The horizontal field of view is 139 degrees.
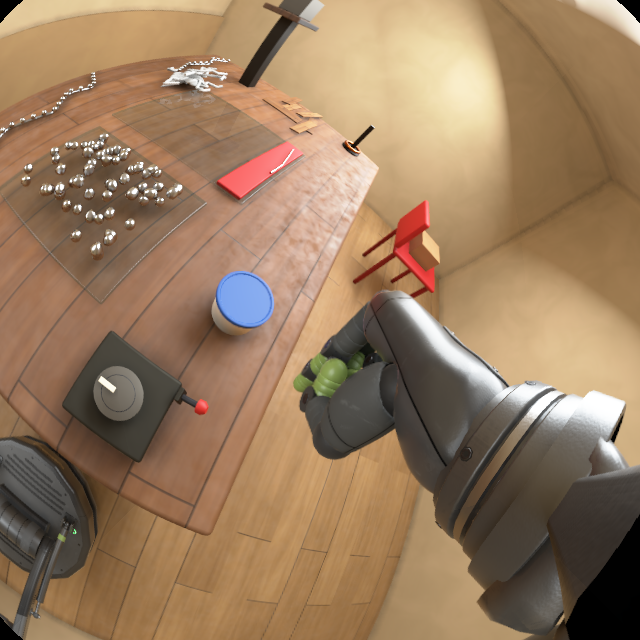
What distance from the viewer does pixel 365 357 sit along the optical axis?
0.185 meters

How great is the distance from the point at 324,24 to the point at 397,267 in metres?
2.511

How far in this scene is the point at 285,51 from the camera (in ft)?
4.994

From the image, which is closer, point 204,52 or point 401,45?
point 401,45

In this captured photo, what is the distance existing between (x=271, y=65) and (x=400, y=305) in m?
2.936

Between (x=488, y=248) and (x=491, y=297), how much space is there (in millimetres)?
718

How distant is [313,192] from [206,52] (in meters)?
2.799

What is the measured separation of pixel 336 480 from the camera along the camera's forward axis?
1.265 meters

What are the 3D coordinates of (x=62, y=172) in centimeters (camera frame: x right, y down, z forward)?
(-52.9, -30.3, 29.0)

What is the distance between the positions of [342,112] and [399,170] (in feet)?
2.617

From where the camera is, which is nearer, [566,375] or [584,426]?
[584,426]

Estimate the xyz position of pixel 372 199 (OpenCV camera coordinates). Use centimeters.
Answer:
(55.8, -128.0, 256.0)

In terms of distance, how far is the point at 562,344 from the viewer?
50.16 inches

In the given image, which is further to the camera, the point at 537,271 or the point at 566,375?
the point at 537,271

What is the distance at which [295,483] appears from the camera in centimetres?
113.4

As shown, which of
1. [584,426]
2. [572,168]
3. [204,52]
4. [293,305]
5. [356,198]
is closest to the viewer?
[584,426]

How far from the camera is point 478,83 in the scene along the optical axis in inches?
50.39

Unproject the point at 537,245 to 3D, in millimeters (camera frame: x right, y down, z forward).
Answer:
(2121, -726, 1878)

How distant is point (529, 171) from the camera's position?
165.4 cm

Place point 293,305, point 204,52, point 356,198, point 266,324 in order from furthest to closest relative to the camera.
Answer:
point 204,52 > point 356,198 > point 293,305 > point 266,324

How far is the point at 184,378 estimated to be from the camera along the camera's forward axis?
396 millimetres

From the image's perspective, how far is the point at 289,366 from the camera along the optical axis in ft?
4.528

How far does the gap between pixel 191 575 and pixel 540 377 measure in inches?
89.69
